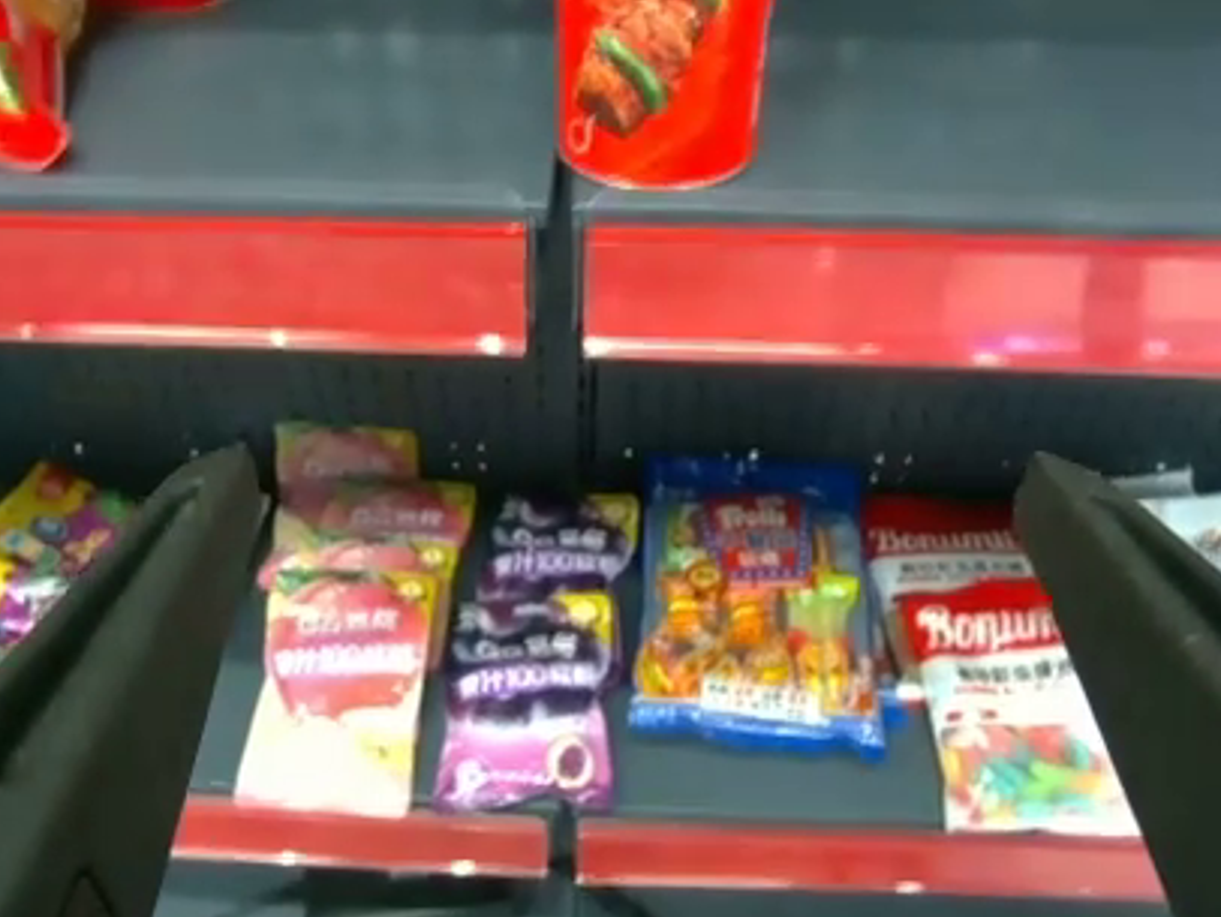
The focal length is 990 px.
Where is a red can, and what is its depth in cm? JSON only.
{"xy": [663, 28], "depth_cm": 26.4}
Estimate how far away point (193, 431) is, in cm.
76.5
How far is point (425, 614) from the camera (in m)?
0.640
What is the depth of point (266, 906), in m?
0.909
